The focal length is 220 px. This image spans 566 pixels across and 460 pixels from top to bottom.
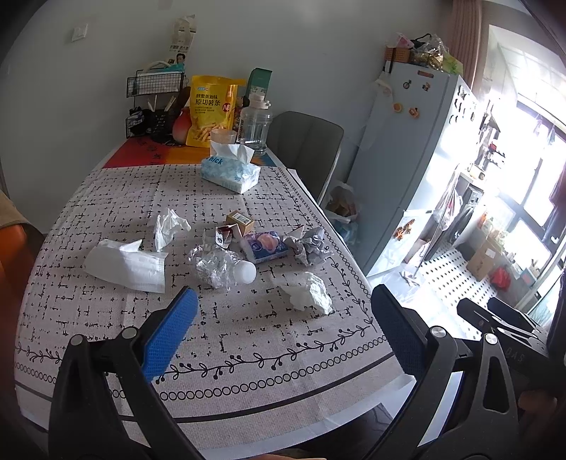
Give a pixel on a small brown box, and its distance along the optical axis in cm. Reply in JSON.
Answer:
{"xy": [241, 221], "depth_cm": 40.7}

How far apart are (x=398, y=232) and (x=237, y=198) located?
1.095 m

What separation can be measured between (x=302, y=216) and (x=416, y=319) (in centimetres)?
45.6

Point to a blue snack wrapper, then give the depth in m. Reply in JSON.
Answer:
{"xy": [265, 246], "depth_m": 0.380}

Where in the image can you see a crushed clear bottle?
(223,267)

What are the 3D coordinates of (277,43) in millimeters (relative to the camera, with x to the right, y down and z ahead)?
(-27, -934, 820)

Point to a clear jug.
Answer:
[255,122]

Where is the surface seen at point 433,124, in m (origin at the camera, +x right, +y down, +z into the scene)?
(0.792, -0.536, 0.843)

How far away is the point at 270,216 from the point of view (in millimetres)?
495

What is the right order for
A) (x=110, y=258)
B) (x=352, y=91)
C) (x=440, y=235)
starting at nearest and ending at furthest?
(x=110, y=258) < (x=352, y=91) < (x=440, y=235)

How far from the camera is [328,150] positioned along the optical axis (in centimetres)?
93.2

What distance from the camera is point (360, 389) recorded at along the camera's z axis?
220 millimetres

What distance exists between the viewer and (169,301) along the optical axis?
0.270 meters

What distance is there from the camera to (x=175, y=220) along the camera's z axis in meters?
0.363

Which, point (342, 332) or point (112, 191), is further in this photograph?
point (112, 191)

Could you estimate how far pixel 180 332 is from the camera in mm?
88

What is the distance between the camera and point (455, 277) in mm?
1701

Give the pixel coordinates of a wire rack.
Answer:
(154,84)

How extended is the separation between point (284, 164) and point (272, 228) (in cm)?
73.1

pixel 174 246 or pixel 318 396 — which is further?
pixel 174 246

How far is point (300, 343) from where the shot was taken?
27.0cm

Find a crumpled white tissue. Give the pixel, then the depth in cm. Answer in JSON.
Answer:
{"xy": [311, 292], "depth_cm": 28.6}

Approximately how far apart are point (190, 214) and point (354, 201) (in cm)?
122.0
